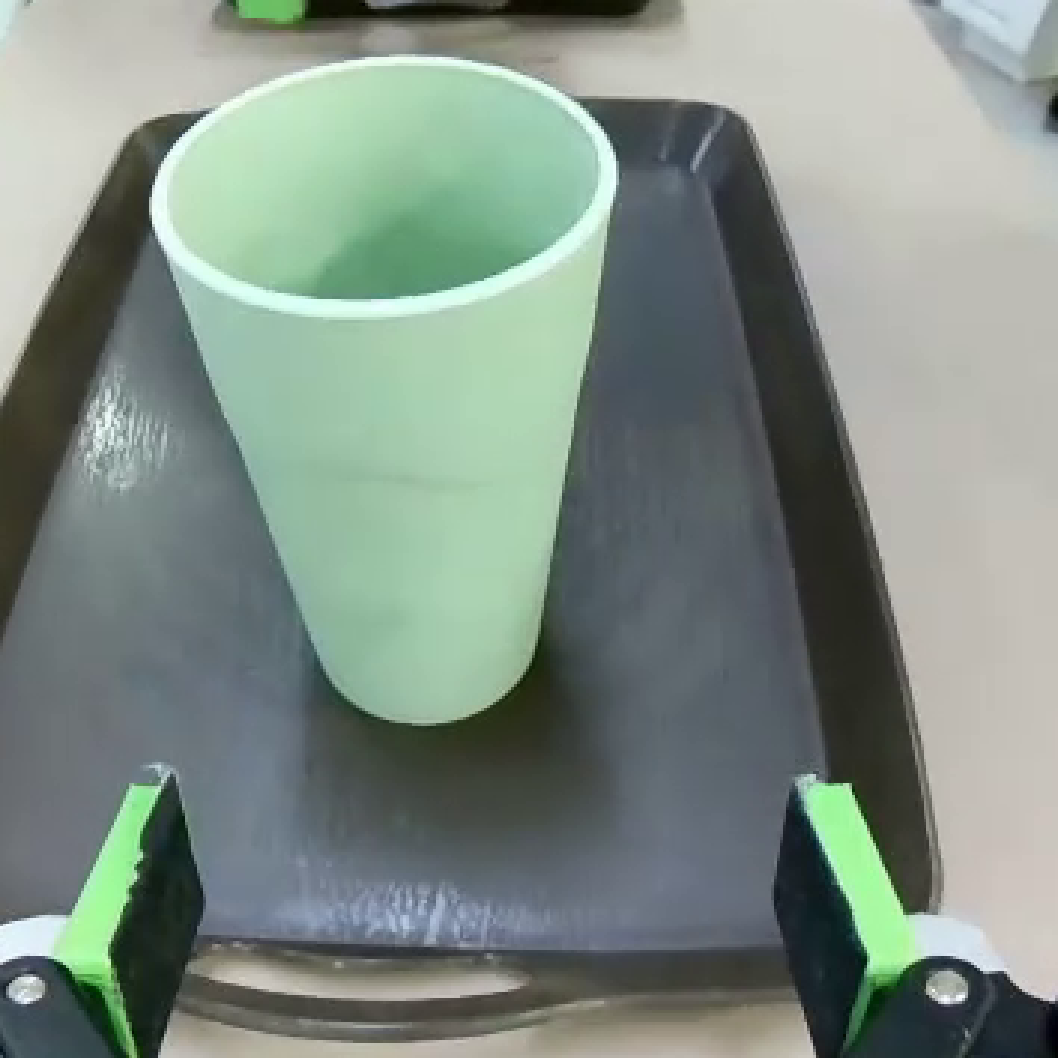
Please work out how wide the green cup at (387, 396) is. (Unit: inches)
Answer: 2.9 in
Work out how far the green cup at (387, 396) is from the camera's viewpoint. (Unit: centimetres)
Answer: 18.2 cm
